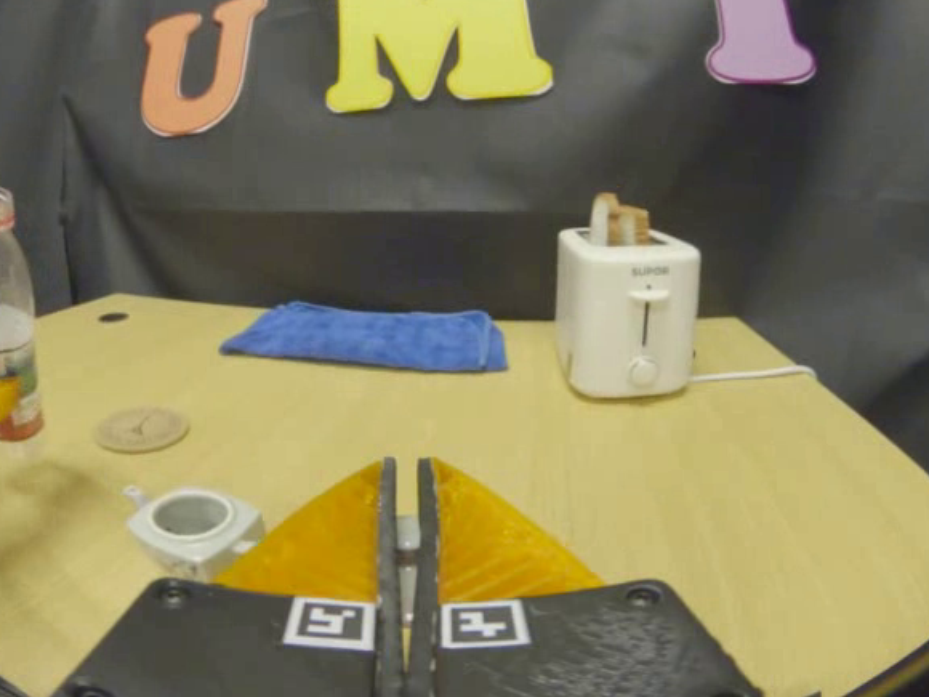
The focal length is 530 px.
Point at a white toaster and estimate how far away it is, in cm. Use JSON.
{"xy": [622, 284], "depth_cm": 44.9}
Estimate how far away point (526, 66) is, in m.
0.667
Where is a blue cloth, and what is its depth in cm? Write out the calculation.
Position in the image: (301, 332)
Edge pixels: (244, 331), (504, 343)
Size in the image = √((504 − 244)² + (343 − 331)²) = 260 px
Real size ≈ 35.4 cm
Distance = focal length × real size ÷ size in the image = 530 × 35.4 ÷ 260 = 72.2 cm
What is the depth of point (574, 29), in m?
0.623
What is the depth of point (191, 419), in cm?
47.3
